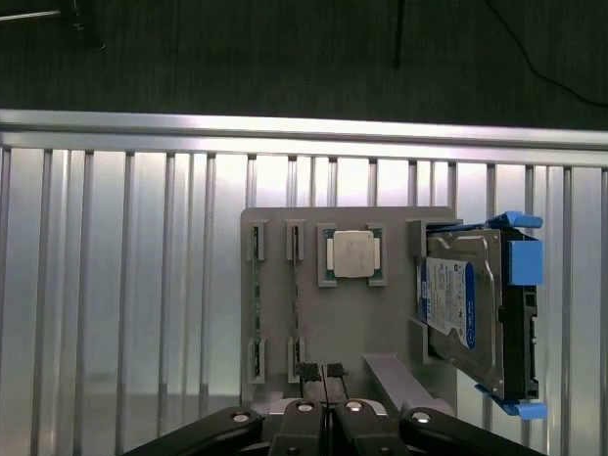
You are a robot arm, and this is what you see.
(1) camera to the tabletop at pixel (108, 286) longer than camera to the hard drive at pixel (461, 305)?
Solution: Yes.
